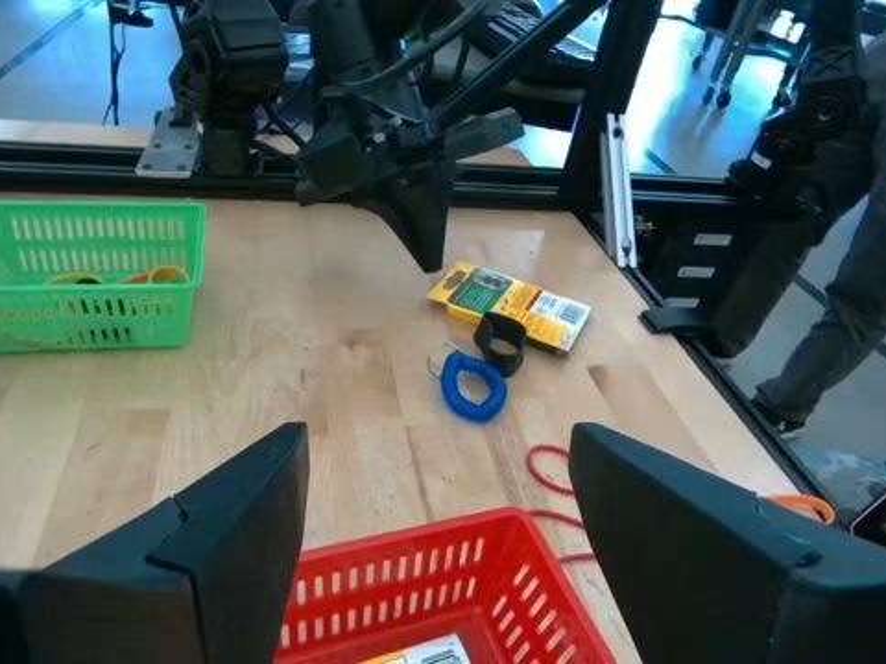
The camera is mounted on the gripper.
- Which horizontal direction does the green basket located at (26, 240) take toward the red basket located at (462, 578) in this image, right or left?
- right
- From the camera's point of view, does the green basket located at (26, 240) need to move closer or farther to get to the red basket located at (462, 578)?
- closer
- Which vertical direction in the image should the gripper move in to line up with the red basket located at (462, 578)?
- down
- If the green basket located at (26, 240) were slid to the red basket located at (462, 578), which way would it move in the image, down or up?
- down
